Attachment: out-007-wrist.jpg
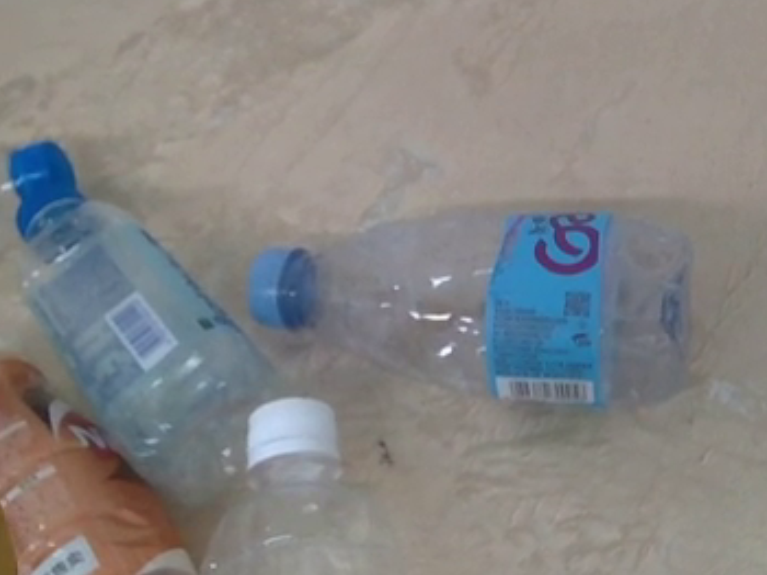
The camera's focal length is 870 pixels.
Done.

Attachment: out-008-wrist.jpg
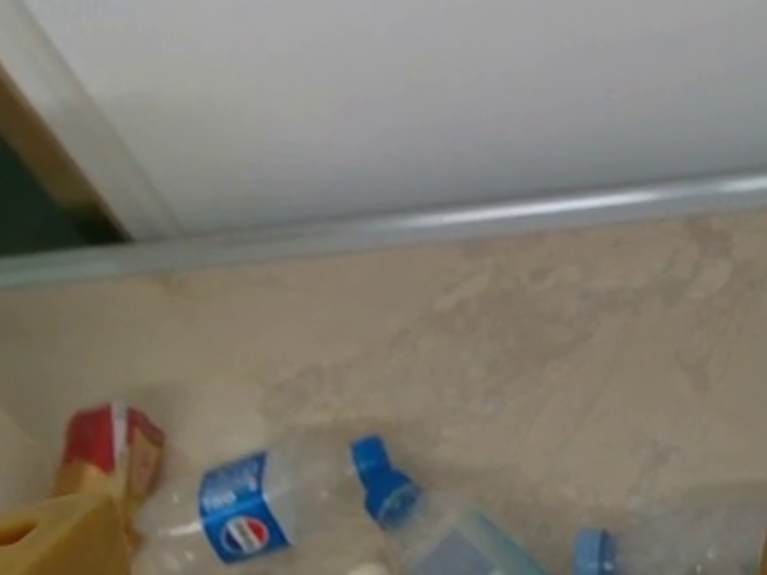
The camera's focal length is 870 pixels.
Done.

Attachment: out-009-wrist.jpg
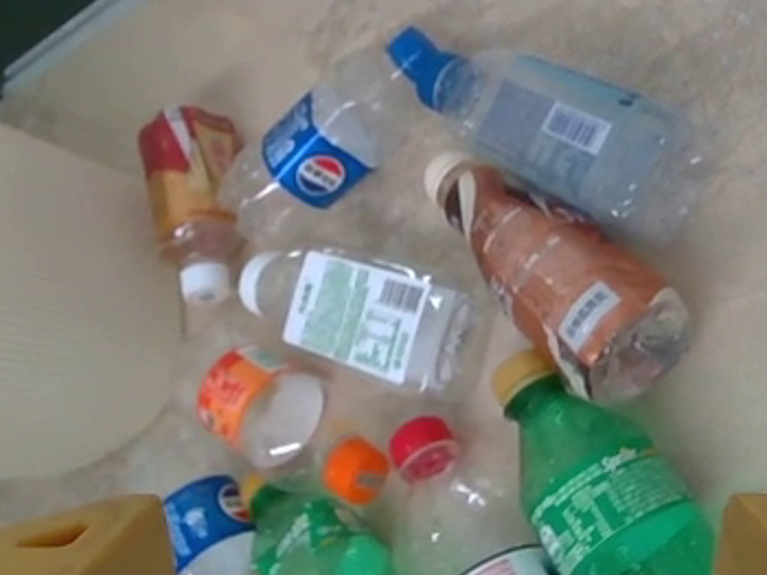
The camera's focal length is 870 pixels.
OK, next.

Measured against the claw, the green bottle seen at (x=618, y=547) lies right.
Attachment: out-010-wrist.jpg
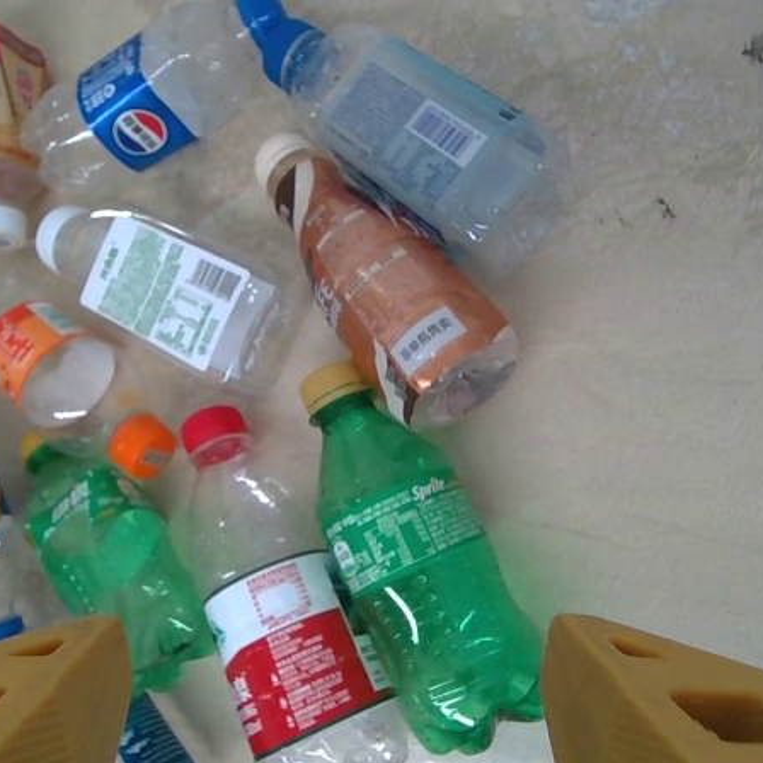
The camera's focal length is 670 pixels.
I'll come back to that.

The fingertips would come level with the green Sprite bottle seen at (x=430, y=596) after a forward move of 12.1 centimeters.
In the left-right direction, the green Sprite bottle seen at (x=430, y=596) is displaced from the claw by 3.4 centimeters to the right.
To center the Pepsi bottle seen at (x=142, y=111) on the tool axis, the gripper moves 10.2 centimeters to the left and 5.3 centimeters up.
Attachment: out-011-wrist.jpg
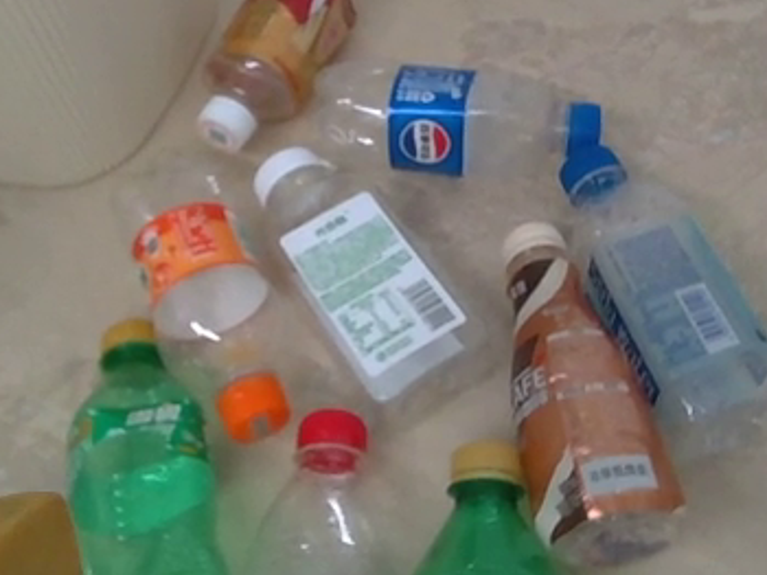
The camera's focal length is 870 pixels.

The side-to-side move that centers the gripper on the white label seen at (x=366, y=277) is 3.8 centimeters to the left.
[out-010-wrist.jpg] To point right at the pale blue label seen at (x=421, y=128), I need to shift 3.3 centimeters to the right and 5.0 centimeters up.
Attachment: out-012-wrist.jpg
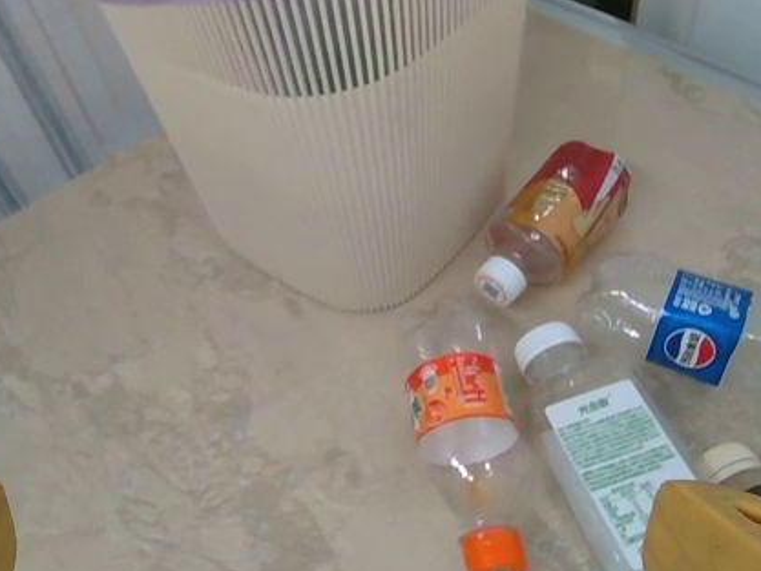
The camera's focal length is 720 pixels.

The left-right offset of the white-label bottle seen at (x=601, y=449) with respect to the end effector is 14.4 centimeters to the right.
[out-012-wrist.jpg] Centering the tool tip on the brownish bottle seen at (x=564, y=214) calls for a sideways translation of 15.4 centimeters to the right.
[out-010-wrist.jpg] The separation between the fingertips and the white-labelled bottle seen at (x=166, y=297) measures 26.8 centimeters.
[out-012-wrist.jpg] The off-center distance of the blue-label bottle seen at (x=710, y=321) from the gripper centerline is 21.2 centimeters to the right.
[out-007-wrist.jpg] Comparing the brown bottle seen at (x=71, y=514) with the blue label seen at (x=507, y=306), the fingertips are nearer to the blue label.
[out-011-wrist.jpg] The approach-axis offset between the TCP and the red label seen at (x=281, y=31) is 42.9 centimeters.
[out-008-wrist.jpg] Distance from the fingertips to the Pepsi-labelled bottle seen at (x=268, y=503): 44.9 centimeters.
